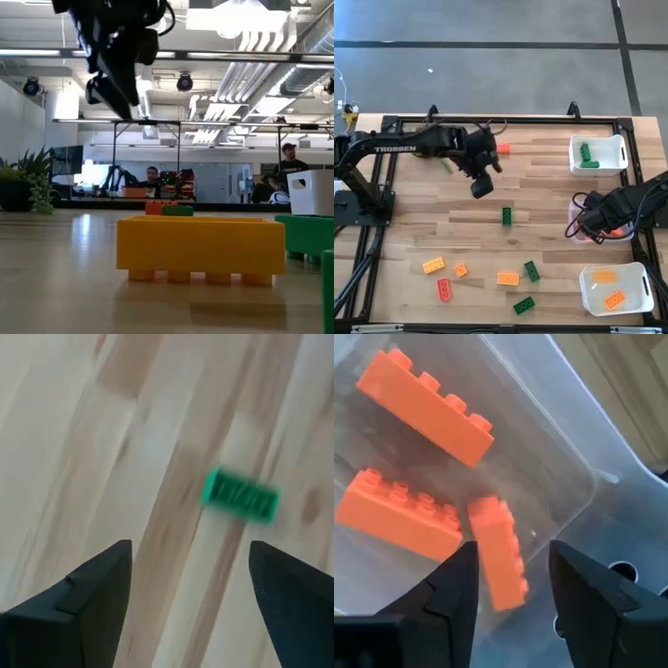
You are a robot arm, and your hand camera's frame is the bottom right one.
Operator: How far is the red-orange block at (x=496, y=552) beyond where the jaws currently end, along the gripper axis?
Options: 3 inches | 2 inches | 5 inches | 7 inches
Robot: 2 inches
